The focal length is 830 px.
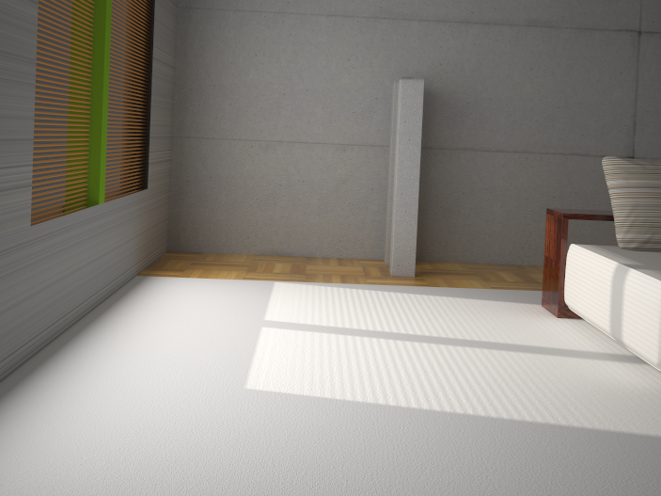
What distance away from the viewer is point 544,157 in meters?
7.95

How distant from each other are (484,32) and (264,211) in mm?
2717

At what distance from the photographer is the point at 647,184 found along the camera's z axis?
543 cm

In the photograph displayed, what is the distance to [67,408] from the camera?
3.54 metres

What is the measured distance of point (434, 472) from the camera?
3.02 metres

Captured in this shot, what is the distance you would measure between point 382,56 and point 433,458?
17.4ft

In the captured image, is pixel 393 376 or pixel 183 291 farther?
pixel 183 291

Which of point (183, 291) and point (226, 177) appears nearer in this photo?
point (183, 291)

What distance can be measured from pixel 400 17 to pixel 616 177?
10.1 feet

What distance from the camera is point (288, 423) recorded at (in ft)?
11.4

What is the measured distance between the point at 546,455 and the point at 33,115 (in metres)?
2.76

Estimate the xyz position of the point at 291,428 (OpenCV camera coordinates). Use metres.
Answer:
(-0.15, 0.71, 3.40)

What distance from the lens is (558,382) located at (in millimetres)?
4179

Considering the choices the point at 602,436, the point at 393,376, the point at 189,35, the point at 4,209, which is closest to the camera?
the point at 602,436

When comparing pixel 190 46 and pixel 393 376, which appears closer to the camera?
pixel 393 376

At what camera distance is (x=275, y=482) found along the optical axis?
2.89 meters

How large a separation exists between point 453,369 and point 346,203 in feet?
12.5

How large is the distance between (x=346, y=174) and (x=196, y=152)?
4.71 feet

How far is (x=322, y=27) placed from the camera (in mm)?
7739

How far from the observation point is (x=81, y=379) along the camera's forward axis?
393 centimetres

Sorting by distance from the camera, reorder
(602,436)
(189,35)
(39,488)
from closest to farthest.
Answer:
(39,488), (602,436), (189,35)

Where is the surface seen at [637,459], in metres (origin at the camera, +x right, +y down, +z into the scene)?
(1.16, 0.80, 3.21)

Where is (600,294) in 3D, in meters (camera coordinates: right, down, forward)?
(1.60, 0.27, 4.93)
